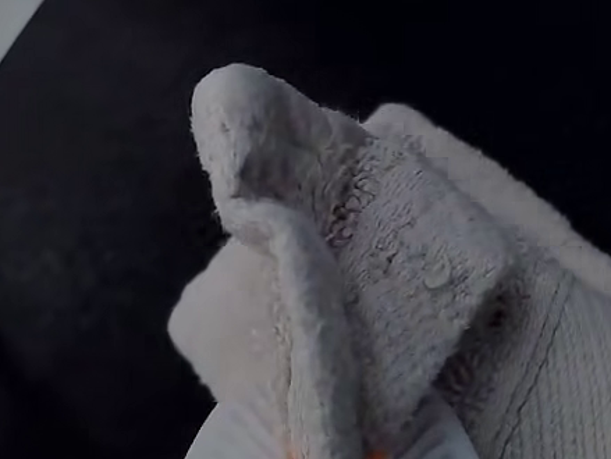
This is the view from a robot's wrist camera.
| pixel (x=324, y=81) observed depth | 10 in. |
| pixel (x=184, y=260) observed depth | 11 in. |
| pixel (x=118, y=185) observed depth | 12 in. |
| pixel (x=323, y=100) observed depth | 10 in. |
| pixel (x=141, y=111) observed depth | 13 in. |
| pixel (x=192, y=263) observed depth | 11 in. |
